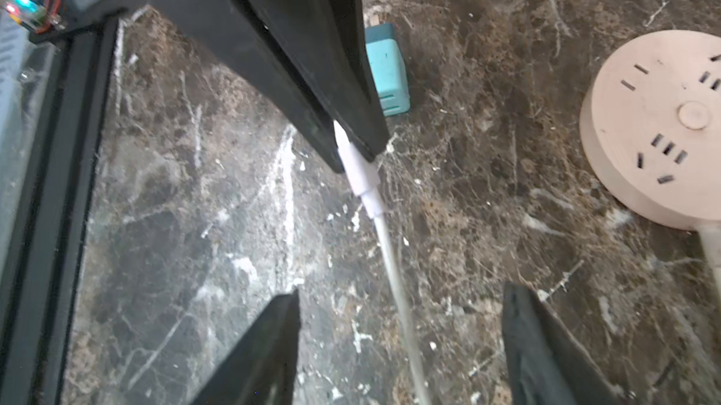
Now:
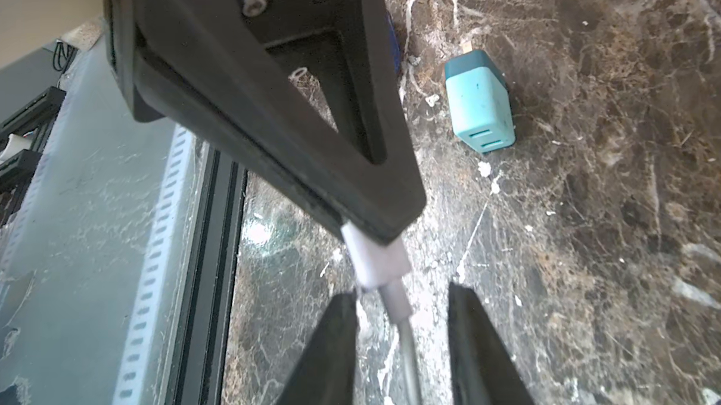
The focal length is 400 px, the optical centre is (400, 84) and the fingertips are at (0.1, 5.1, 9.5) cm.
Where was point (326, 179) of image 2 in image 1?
[349, 105]
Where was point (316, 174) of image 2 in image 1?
[342, 101]
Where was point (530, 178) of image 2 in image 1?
[421, 140]
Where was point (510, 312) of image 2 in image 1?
[399, 252]
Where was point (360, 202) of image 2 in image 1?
[366, 128]
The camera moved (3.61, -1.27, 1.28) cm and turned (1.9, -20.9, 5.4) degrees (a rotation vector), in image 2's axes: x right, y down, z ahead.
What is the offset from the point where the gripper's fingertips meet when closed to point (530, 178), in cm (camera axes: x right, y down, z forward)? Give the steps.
In image 1: (421, 140)
Lens distortion: small
With the camera's turn undone = (421, 140) rotated by (-1.9, 20.9, -5.4) degrees = (584, 150)
Parallax in x = 584 - 530 = 54 px
Pixels from centre = 584 - 400 = 184 px
Depth = (focal length · move right - pixels from centre · move ahead) / parallax = (400 · 3.61 - 184 · 1.28) / 54 = (1444 - 235.52) / 54 = 1208.48 / 54 = 22.4 cm
Right of the camera ≈ 7.3 cm
Down from the camera ≈ 4.9 cm
Offset = (right, down, depth) - fingertips = (7.3, 4.9, 22.4) - (0.1, 5.1, 9.5) = (7.2, -0.2, 12.9) cm
Would the fingertips close on that exact spot? no
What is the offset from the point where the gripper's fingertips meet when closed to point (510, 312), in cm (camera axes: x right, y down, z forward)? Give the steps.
In image 1: (399, 252)
Lens distortion: small
With the camera's turn undone = (399, 252) rotated by (-1.9, 20.9, -5.4) degrees = (571, 274)
Parallax in x = 571 - 510 = 61 px
Pixels from centre = 571 - 400 = 171 px
Depth = (focal length · move right - pixels from centre · move ahead) / parallax = (400 · 3.61 - 171 · 1.28) / 61 = (1444 - 218.88) / 61 = 1225.12 / 61 = 20.1 cm
Right of the camera ≈ 5.5 cm
Down from the camera ≈ 10.8 cm
Offset = (right, down, depth) - fingertips = (5.5, 10.8, 20.1) - (0.1, 5.1, 9.5) = (5.4, 5.7, 10.6) cm
Would the fingertips close on that exact spot? no
